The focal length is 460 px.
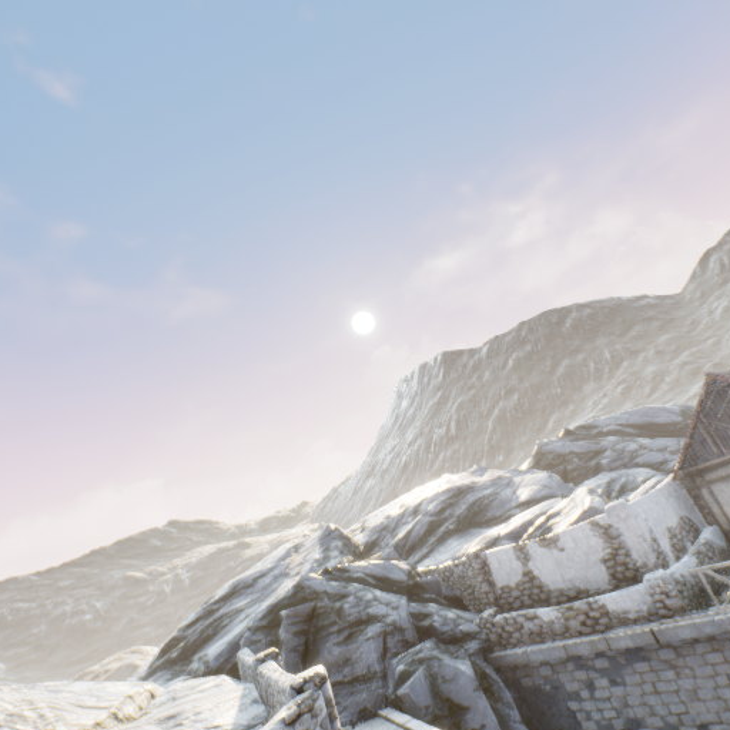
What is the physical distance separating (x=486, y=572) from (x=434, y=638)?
3.08 metres

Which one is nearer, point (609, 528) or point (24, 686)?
point (609, 528)

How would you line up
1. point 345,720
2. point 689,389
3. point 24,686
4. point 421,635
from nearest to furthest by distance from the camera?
point 345,720
point 421,635
point 24,686
point 689,389

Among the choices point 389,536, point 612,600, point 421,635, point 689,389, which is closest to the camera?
point 612,600

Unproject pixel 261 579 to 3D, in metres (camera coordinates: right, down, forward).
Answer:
(-5.55, 11.63, 26.16)

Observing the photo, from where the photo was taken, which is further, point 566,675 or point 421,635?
point 421,635

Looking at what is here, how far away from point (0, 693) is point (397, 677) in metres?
14.4

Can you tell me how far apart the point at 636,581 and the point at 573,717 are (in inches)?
183

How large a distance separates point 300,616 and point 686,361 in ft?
275

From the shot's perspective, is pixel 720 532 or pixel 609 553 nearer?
pixel 609 553

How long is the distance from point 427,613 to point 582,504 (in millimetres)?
8912

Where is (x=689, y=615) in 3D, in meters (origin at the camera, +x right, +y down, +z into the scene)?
(9.33, 7.14, 13.32)

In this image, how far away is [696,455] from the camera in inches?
691

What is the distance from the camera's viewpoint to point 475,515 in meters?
29.6

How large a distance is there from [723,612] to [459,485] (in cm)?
2022

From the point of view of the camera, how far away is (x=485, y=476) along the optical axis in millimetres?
34653

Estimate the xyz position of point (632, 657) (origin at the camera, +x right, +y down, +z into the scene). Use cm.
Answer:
(804, 873, 1408)

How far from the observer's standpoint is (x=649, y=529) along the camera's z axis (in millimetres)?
15522

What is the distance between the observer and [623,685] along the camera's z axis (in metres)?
14.2

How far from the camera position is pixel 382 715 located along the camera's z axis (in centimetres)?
1547

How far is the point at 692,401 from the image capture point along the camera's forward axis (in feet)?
201

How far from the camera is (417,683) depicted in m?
15.5

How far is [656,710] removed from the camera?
1348 centimetres
